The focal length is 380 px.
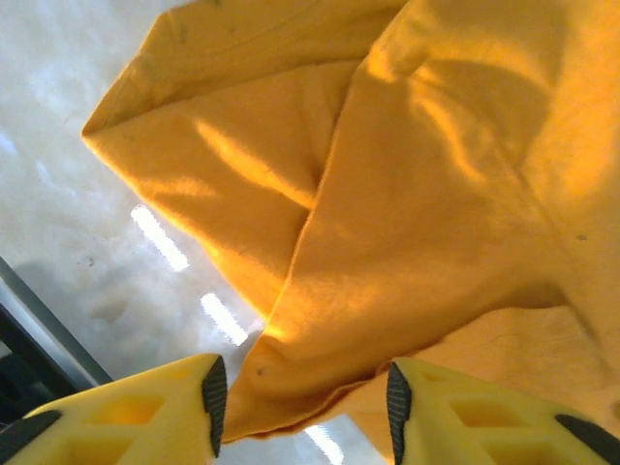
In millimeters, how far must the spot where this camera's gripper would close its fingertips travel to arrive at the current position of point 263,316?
73

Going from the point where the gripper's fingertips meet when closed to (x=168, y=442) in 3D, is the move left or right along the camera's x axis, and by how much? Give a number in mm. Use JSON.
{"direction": "left", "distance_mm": 22}

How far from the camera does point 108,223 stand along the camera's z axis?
0.166 meters

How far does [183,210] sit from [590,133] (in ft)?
0.557

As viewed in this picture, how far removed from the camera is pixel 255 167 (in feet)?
0.484

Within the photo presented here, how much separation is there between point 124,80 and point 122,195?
0.049 m

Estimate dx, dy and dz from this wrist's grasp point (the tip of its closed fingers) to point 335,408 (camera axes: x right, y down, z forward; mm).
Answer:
(13, 43, 75)

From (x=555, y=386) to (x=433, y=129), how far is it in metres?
0.130

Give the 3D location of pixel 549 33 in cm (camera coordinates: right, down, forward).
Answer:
(9.8, -8.1, 15.0)

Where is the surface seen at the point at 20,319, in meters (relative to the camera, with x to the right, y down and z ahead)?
(-0.132, 0.039, 0.176)

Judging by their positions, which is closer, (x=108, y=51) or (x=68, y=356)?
(x=108, y=51)

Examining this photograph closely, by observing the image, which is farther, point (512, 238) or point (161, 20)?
point (512, 238)

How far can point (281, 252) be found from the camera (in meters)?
0.154

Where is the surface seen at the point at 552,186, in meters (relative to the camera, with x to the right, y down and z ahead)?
(0.108, -0.021, 0.163)

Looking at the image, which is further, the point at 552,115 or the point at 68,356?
the point at 68,356

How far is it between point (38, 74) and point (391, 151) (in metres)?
0.148

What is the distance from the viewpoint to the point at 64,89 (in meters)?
0.154

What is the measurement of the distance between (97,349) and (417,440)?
16.0 centimetres

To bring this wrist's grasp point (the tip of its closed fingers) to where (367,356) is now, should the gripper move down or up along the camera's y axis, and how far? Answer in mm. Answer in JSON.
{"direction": "down", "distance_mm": 20}

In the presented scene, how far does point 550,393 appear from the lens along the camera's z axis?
0.570 feet

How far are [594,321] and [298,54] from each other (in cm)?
17.5

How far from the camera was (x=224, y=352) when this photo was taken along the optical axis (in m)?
0.181

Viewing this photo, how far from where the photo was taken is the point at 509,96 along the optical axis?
0.157 metres

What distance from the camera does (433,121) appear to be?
15.6 cm

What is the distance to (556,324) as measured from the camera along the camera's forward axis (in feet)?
0.556
